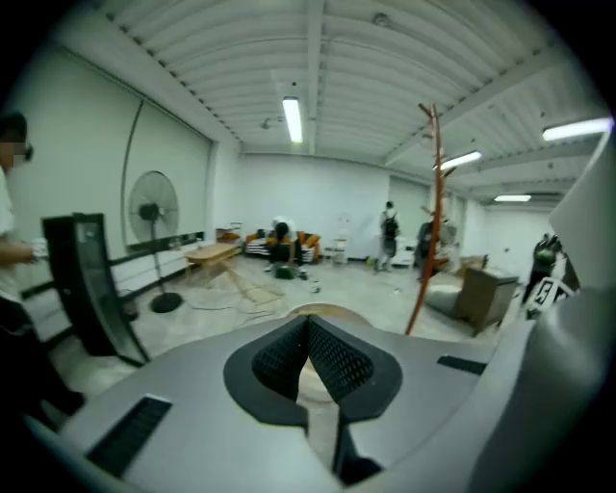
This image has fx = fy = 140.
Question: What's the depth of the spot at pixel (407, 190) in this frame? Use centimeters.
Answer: 396.5 cm from the camera.

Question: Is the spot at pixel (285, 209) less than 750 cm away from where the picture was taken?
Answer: Yes.

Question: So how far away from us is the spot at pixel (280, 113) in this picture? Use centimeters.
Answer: About 247.2 cm from the camera.

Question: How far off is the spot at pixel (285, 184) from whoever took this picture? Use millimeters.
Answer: Looks like 4251 mm.

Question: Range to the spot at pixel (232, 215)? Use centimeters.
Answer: It's about 428.9 cm away.

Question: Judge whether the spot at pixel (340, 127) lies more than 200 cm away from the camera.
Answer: Yes.

